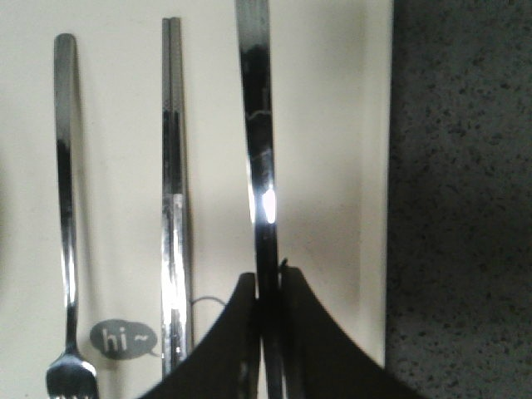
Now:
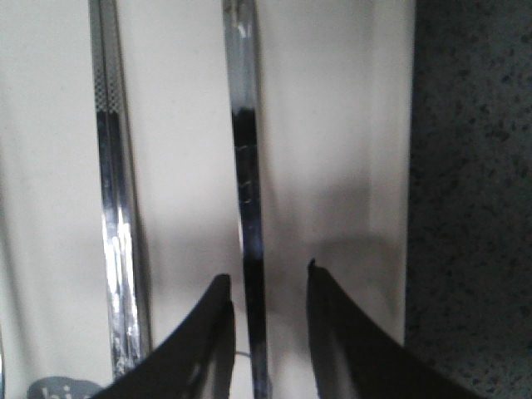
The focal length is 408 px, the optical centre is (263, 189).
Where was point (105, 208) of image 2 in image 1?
[164, 183]
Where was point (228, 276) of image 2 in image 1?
on the gripper
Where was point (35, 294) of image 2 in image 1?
[104, 251]
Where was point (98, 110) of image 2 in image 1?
[164, 110]
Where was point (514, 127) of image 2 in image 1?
[470, 126]
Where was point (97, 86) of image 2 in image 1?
[164, 93]
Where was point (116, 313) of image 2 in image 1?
[166, 267]
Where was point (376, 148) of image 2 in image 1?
[367, 140]
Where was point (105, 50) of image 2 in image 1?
[170, 68]
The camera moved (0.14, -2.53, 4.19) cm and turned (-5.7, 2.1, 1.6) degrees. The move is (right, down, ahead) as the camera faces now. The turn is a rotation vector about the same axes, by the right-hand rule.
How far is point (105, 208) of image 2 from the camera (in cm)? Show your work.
In image 1: (164, 183)
Lens distortion: small
Corrected for the turn = (164, 183) rotated by (5.7, -2.1, -1.6) degrees = (147, 145)
Parallax in y = 145 - 208 = -63 px
Pixels from centre = 145 - 189 = -44 px
Depth = (focal length · move down - pixels from centre · move ahead) / parallax = (408 · (-2.53) - (-44) · 4.19) / (-63) = (-1032.24 - (-184.36)) / (-63) = -847.88 / (-63) = 13.5 cm
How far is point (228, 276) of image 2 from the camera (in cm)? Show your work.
In image 1: it moves with the camera, so can't triangulate
Depth by eye ≈ 11.2 cm
